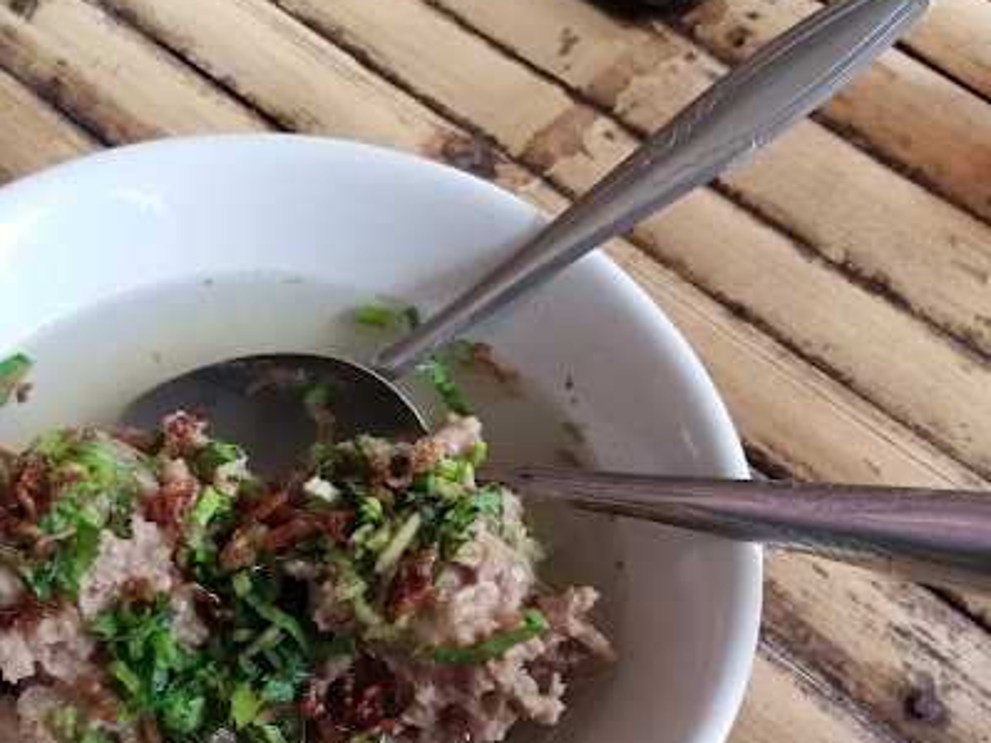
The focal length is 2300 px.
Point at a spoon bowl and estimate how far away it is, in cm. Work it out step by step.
Pixel: (281, 403)
Edges: (130, 403), (418, 411)
Size in pixels = sqrt((418 - 130)^2 + (411 - 403)^2) = 288 px
Real size ≈ 5.2 cm
Distance = focal length * real size / size in pixels = 2300 * 5.2 / 288 = 41.5 cm
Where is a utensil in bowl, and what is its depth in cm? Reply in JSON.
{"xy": [560, 244], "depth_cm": 39.5}
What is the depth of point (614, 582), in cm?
38.7
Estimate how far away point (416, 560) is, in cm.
36.1
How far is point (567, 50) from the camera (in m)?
0.505
